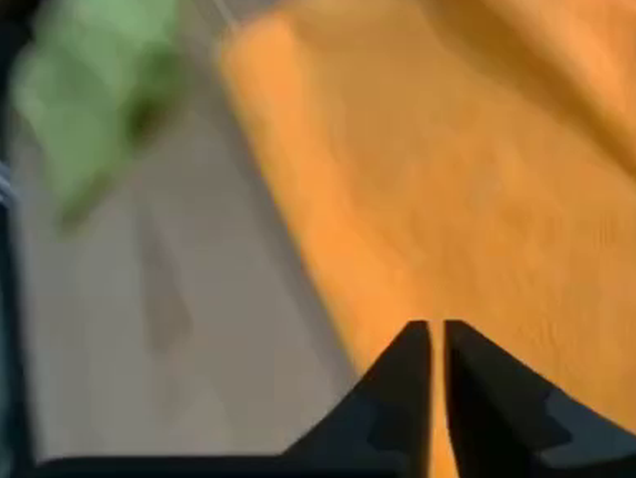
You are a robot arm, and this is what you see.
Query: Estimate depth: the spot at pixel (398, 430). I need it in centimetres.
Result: 6.1 cm
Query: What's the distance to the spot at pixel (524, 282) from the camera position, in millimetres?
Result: 175 mm
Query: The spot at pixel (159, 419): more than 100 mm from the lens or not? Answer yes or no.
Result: yes
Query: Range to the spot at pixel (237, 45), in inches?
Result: 12.1 in
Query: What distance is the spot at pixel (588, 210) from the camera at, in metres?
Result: 0.169 m
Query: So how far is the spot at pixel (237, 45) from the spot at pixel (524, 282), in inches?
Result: 8.4 in
